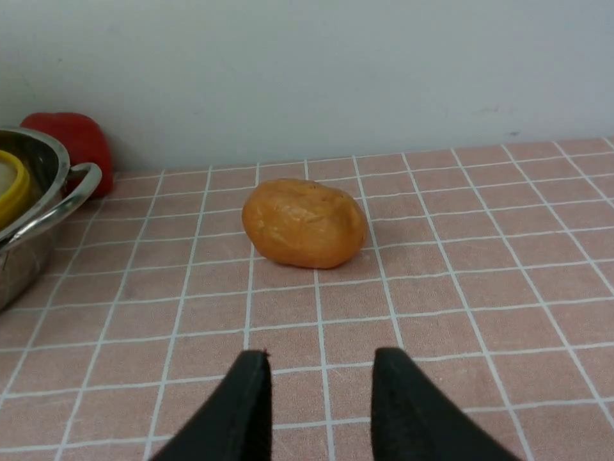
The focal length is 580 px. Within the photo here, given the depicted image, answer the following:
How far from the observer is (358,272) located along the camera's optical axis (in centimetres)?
41.9

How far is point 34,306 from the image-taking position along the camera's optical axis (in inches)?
16.32

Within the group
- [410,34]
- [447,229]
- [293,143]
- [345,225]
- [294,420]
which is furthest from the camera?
[293,143]

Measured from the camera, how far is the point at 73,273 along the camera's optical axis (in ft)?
1.464

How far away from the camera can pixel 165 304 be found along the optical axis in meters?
0.405

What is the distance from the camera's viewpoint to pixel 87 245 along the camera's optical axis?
48.0 cm

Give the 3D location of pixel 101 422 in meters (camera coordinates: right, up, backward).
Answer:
(-0.114, -0.107, -0.321)

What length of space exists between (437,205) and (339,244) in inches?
5.11

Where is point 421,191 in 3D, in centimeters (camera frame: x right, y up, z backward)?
(10.1, 3.4, -51.1)

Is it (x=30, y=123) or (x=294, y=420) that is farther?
(x=30, y=123)

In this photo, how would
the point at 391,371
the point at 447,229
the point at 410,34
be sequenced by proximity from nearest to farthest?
1. the point at 391,371
2. the point at 447,229
3. the point at 410,34

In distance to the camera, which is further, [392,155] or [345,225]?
[392,155]

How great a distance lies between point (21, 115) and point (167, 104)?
0.473 ft

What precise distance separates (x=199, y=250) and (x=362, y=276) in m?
0.135

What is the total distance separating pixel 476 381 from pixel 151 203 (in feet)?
1.097

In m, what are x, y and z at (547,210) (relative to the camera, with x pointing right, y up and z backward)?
(0.192, 0.015, -0.466)

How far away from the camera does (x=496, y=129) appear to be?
57.8 centimetres

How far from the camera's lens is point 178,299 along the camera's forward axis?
40.8 centimetres

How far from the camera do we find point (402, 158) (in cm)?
56.9

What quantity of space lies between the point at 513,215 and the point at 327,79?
0.210 meters

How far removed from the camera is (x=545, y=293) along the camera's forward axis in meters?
0.383

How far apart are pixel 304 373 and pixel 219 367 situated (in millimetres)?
52
